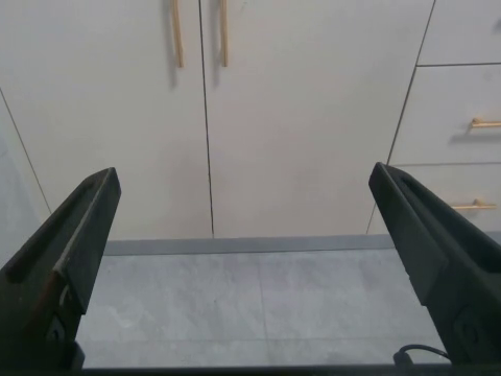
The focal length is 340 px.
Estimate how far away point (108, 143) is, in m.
0.745
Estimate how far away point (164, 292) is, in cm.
92.7
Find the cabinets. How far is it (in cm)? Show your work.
Position in the image: (307, 124)
Edge pixels: (208, 118), (399, 118)
Apparent span = 399 − 208 = 191 px
Real span ≈ 40.2 cm
Distance from the camera = focal length × real span ÷ apparent span = 340 × 40.2 ÷ 191 = 71.6 cm
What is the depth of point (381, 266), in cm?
96.3
